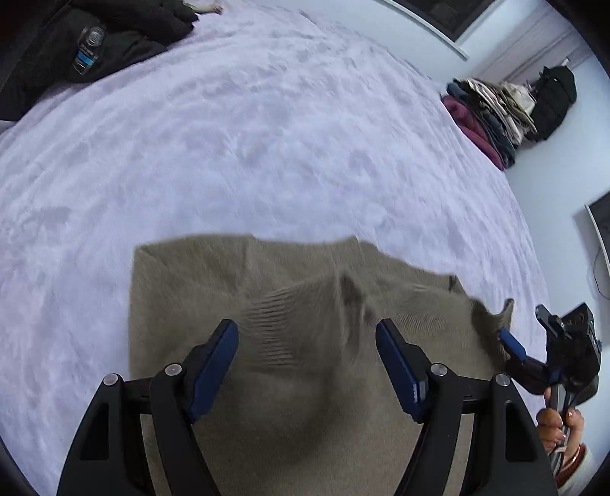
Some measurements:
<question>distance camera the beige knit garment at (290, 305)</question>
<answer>15.5 cm</answer>
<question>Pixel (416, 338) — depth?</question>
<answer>19.3 cm</answer>
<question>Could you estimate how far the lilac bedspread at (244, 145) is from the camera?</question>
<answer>21.0 cm</answer>
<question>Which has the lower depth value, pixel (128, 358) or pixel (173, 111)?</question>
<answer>Pixel (128, 358)</answer>
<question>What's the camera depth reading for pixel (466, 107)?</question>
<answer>51.1 cm</answer>
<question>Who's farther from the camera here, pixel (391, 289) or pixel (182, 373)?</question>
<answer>Pixel (391, 289)</answer>
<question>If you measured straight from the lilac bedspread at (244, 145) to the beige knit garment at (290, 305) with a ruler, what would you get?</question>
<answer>15.9 cm</answer>
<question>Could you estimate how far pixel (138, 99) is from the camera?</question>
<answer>18.9 cm</answer>
